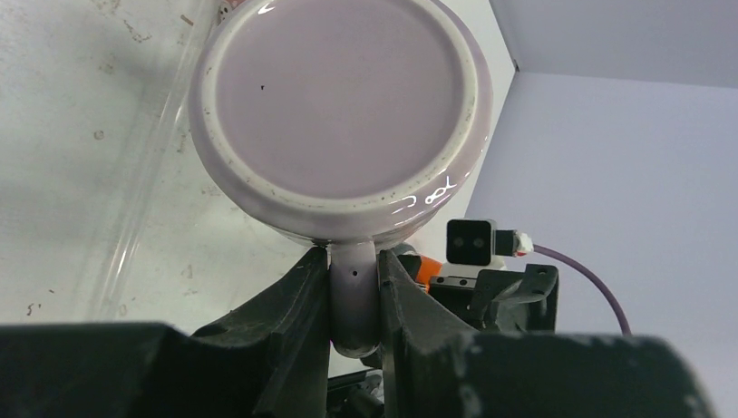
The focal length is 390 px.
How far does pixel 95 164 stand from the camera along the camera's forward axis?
0.278 m

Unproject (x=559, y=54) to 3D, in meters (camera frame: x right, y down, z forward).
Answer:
(0.413, -0.333, 0.846)

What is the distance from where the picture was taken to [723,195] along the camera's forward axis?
2.365 ft

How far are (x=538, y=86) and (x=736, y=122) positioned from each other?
1.228 feet

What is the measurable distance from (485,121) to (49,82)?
0.273 metres

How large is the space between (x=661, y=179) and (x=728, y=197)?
0.347ft

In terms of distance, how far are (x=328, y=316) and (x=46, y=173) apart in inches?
10.23

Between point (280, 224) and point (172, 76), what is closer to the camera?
point (280, 224)

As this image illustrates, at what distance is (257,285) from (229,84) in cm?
34.5

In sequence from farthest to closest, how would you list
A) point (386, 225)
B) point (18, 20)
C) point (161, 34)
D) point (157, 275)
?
point (157, 275) → point (161, 34) → point (18, 20) → point (386, 225)

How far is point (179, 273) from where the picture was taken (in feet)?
1.165

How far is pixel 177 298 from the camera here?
0.360m

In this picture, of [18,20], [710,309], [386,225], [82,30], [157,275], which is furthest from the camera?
[710,309]

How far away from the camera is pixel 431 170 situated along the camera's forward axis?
0.388 ft

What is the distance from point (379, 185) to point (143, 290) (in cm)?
30.0

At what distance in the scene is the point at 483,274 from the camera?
0.311m

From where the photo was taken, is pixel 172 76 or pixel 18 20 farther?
pixel 172 76

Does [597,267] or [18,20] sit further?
[597,267]

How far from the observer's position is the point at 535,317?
268 mm

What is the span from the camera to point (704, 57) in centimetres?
69.8

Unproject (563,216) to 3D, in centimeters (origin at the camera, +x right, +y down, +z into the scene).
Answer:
(42.1, 1.6, 84.6)

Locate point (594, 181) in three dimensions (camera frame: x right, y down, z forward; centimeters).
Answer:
(48.0, -5.8, 83.1)

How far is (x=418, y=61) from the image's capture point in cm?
13.0
